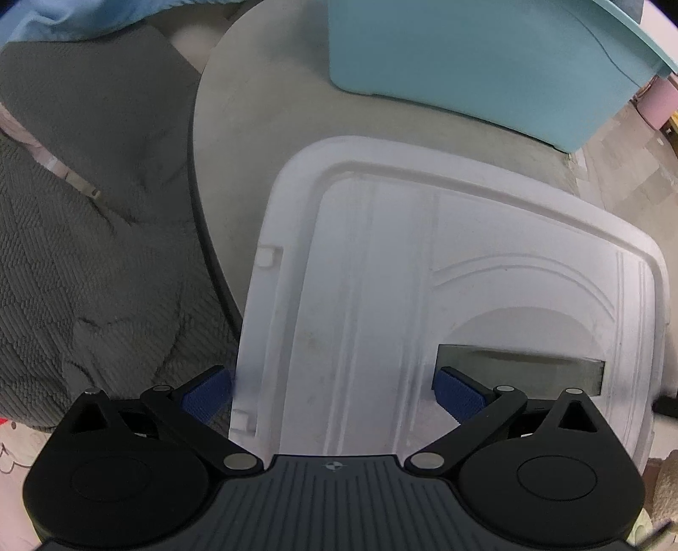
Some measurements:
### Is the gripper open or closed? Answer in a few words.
It is open

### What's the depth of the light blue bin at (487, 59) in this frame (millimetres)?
172 millimetres

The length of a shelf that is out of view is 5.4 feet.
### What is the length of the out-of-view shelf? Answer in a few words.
5.4 feet

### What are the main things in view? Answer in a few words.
White lid, light blue bin, round table, grey cloth, gripper

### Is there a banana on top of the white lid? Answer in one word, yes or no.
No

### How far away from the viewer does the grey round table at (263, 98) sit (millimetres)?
228 millimetres

